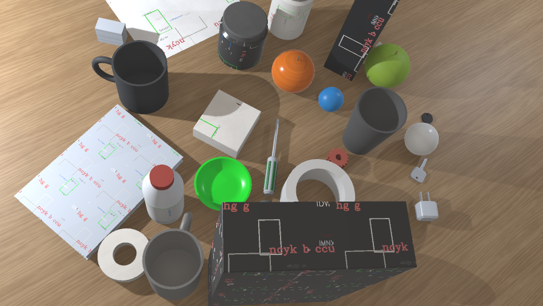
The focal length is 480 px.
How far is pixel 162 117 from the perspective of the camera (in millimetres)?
776

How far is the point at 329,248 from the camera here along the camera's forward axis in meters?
0.434

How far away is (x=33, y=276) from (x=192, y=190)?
24.5 centimetres

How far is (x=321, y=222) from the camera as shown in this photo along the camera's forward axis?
17.42 inches

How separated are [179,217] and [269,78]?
11.44 inches

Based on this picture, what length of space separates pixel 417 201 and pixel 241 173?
296 mm

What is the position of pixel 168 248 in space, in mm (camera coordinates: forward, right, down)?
(678, -145, 134)

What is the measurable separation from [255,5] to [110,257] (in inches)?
17.49

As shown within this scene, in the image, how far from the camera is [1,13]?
802mm

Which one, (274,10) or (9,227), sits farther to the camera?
(274,10)

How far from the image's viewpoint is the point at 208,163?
741mm

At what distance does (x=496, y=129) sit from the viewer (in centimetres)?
87.6

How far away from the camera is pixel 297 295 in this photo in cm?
61.2

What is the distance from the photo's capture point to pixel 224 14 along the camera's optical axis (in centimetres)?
76.0

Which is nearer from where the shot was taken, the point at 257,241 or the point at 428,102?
the point at 257,241

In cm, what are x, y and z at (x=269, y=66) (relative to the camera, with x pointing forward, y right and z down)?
(84.8, -0.3, -15.3)

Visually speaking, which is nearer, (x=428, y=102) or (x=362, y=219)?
(x=362, y=219)

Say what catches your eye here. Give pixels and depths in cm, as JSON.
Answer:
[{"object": "ball", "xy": [421, 138], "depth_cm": 78.2}, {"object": "book", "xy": [97, 180], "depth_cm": 70.1}, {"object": "cup", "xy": [377, 115], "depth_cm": 78.7}]
